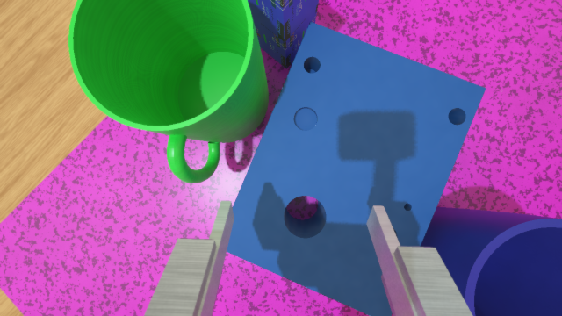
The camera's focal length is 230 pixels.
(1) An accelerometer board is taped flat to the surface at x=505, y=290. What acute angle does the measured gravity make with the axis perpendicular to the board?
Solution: About 83 degrees.
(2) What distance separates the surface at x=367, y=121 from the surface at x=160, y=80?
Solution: About 176 millimeters.
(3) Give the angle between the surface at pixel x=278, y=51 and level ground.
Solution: About 90 degrees.
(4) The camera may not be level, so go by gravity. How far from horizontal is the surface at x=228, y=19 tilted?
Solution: About 88 degrees.
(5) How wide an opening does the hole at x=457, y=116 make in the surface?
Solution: About 13 millimeters.
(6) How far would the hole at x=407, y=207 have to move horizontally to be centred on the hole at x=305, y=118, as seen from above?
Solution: About 99 millimeters.
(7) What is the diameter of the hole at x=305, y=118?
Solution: About 18 millimeters.
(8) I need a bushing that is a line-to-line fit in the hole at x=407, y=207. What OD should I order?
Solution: About 5 millimeters.
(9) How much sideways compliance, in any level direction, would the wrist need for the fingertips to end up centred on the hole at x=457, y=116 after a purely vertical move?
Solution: About 131 millimeters.
